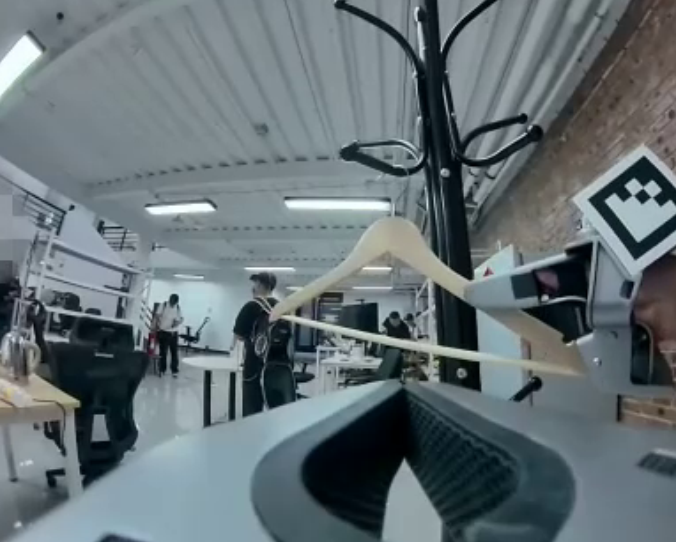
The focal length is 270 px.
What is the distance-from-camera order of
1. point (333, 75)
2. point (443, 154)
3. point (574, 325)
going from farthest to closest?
1. point (333, 75)
2. point (443, 154)
3. point (574, 325)

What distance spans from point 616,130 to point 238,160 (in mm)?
3321

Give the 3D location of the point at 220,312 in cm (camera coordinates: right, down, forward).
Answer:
(-211.4, 74.1, 478.4)

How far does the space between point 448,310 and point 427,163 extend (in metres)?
0.198

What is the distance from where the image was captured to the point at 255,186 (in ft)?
10.091

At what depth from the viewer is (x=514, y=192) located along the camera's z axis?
2034mm

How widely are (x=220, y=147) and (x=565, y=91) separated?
10.226 ft

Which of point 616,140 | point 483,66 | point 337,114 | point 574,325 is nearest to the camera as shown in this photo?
point 574,325

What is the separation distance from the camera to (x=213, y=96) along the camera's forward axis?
78.56 inches

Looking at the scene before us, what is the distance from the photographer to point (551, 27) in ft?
2.595

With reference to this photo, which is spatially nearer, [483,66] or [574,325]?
[574,325]

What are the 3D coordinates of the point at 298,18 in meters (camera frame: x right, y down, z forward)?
(-0.335, -1.545, 1.304)

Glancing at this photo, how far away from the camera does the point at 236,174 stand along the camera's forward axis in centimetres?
295.6

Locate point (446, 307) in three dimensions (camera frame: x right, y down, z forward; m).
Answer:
(0.124, 0.043, 0.288)

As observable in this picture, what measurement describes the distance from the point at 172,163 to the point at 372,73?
2.599 meters

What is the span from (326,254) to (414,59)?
13.627 ft

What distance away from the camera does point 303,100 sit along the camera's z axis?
2.006 m

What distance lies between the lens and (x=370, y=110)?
80.29 inches

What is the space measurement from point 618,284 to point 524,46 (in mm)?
1642

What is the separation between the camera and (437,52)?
1.110 ft

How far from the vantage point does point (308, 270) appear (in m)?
4.617

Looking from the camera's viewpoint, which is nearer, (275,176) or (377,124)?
(377,124)

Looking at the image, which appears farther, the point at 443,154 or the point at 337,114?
the point at 337,114
